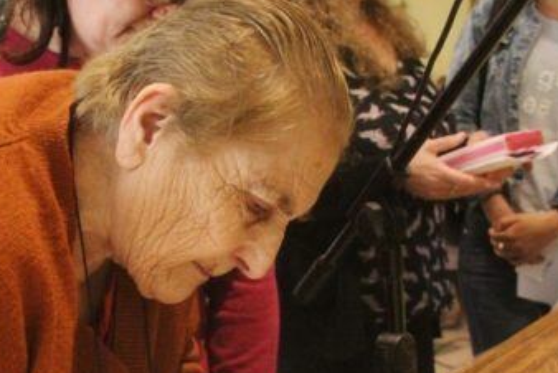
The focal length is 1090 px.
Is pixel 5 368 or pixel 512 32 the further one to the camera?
pixel 512 32

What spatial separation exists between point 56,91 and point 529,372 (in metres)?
0.59

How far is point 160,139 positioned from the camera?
816mm

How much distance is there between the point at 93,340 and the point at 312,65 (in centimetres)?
27

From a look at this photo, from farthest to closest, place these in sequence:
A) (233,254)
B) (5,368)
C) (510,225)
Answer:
(510,225), (233,254), (5,368)

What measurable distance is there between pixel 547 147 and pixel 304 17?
876 millimetres

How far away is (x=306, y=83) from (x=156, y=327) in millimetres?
282

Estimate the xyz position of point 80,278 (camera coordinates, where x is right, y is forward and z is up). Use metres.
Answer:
(-0.17, 0.90, -0.08)

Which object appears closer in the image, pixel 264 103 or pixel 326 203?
pixel 264 103

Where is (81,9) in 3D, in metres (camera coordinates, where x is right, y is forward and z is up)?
(-0.25, 1.40, 0.23)

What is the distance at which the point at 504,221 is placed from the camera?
6.68 ft

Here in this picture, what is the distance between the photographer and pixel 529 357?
1.22m

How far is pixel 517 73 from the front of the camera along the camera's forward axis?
7.08 feet

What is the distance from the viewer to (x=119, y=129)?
827mm

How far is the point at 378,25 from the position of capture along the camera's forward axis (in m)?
1.90

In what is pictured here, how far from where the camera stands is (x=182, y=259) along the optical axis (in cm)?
87

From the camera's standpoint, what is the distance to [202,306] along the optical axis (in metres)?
1.36

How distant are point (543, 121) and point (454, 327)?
130 inches

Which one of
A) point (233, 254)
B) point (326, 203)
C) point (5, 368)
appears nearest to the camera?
point (5, 368)

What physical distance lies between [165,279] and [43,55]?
2.04 feet

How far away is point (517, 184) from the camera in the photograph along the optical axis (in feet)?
7.18

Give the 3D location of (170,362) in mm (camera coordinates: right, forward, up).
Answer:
(-101, 1004, -164)

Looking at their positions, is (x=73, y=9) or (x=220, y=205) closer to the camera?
(x=220, y=205)
